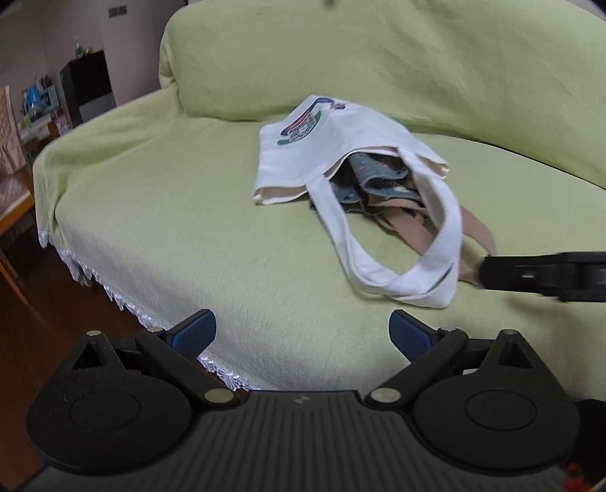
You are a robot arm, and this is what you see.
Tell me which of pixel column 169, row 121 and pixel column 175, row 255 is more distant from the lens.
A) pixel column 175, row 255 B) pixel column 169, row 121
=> B) pixel column 169, row 121
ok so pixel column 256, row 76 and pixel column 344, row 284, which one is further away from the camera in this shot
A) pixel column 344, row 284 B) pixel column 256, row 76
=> B) pixel column 256, row 76
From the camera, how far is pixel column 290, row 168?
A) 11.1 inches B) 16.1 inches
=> B) 16.1 inches
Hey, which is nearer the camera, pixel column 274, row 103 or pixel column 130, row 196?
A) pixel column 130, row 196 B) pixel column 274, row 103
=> A) pixel column 130, row 196
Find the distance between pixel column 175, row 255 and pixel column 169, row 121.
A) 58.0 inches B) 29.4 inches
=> B) 29.4 inches
